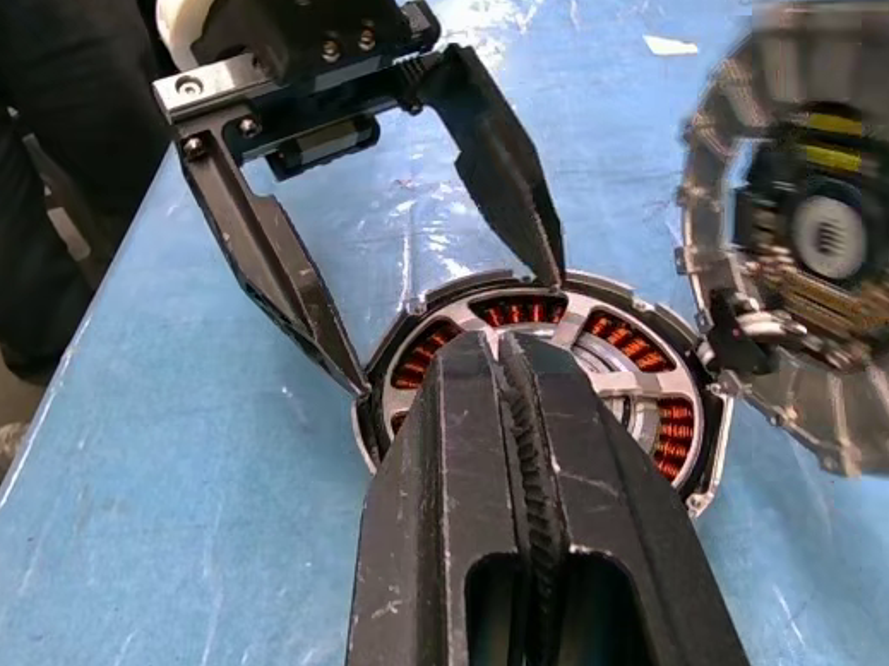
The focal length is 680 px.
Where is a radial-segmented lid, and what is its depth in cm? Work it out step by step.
Location: (819, 228)
Opposite edges: (823, 0), (823, 466)
Span in pixels = 466 − 0 = 466 px
True span ≈ 8.6 cm
Depth = focal length × true span / span in pixels = 680 × 8.6 / 466 = 12.5 cm
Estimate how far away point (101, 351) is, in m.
0.253
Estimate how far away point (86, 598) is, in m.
0.182
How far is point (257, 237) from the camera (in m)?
0.159
